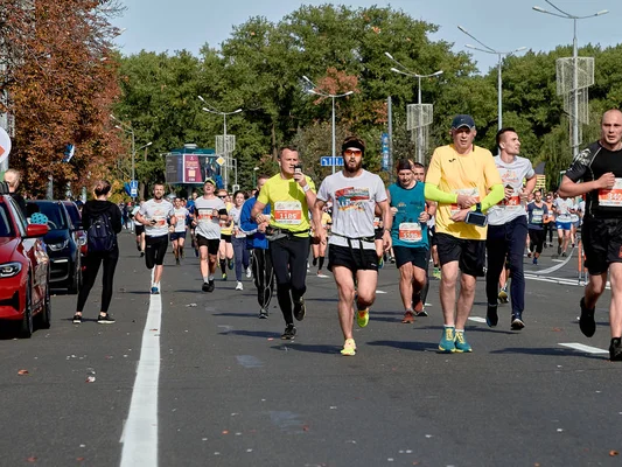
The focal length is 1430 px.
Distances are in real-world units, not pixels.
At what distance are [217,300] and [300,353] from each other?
8.42m

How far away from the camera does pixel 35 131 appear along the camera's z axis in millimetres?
35602

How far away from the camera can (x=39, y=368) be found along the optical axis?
11.0 meters

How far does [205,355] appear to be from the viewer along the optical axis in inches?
466

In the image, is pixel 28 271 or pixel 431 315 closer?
pixel 28 271

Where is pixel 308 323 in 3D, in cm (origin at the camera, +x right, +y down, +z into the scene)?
(-2, 96, 1526)

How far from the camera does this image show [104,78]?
3907 cm

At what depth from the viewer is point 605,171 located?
10958 mm

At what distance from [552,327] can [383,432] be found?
718cm

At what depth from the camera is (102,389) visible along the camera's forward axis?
949cm

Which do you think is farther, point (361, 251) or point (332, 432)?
point (361, 251)

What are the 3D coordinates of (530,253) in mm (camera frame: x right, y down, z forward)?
(5975, 556, 38961)

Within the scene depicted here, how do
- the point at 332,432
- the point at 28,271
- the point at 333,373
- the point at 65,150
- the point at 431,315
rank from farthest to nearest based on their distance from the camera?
the point at 65,150
the point at 431,315
the point at 28,271
the point at 333,373
the point at 332,432

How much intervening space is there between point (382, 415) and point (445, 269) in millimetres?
3640

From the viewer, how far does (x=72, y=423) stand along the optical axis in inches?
311

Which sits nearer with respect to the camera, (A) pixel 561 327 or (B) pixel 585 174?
(B) pixel 585 174

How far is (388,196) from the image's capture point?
12.0 meters

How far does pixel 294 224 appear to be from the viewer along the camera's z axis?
527 inches

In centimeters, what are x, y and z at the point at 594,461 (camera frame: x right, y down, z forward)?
(129, 103, 649)

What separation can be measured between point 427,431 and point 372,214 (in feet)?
14.8

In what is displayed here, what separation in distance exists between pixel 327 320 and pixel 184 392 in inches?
262

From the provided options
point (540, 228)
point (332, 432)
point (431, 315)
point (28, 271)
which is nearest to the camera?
point (332, 432)

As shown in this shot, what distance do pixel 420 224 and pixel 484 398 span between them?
7481 mm
